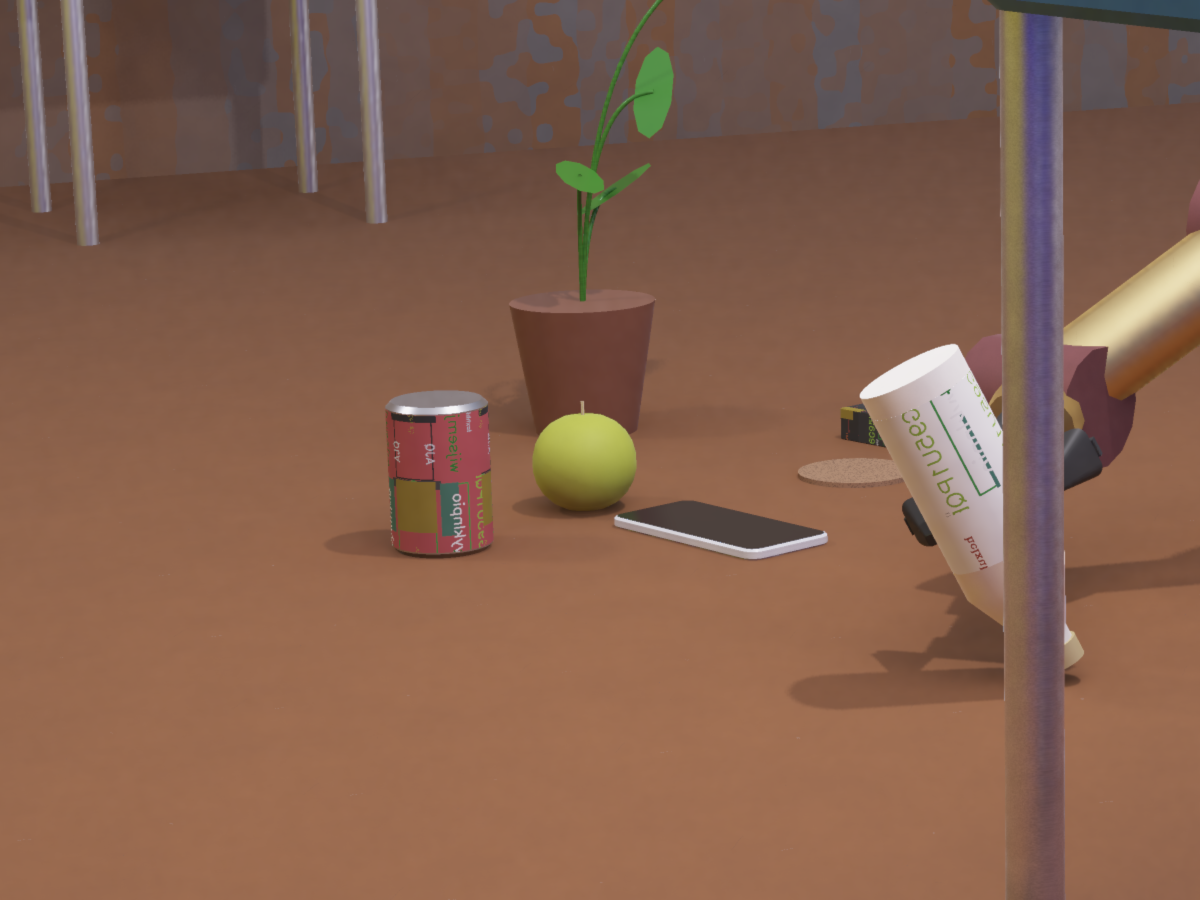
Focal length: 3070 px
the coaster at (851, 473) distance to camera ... 2.4 meters
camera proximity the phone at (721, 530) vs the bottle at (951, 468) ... the bottle
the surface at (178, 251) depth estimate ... 3.8 meters
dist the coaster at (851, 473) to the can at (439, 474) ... 0.4 meters
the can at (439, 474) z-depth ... 2.2 meters
